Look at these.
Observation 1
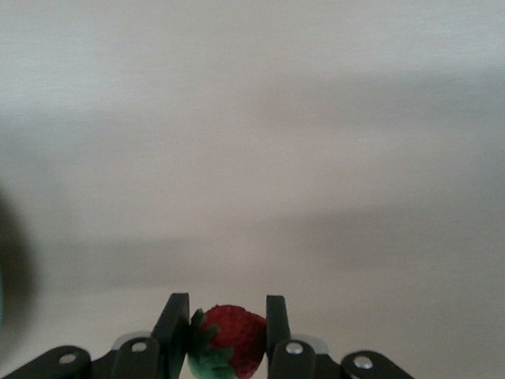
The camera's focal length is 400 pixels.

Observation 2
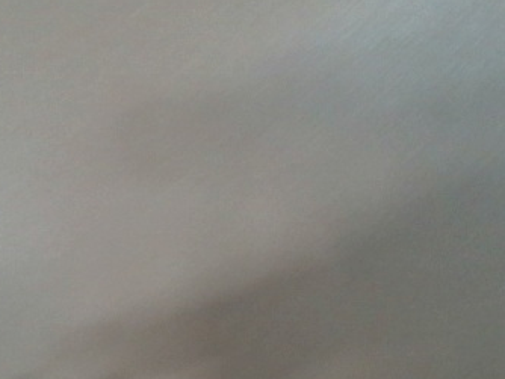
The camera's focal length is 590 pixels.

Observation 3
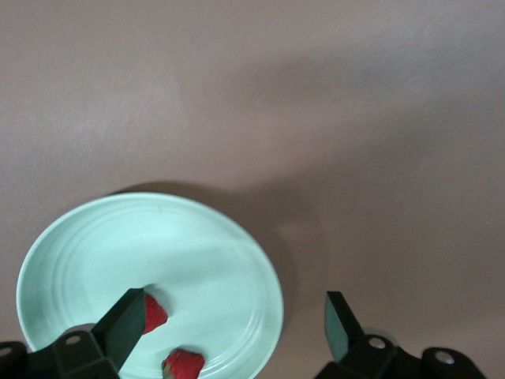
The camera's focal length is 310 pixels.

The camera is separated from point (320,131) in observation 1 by 23.8 cm.
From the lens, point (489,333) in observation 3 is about 28.5 cm away.
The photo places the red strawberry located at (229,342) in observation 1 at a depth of 13.5 cm.
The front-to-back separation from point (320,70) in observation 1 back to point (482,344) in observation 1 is 4.7 cm.
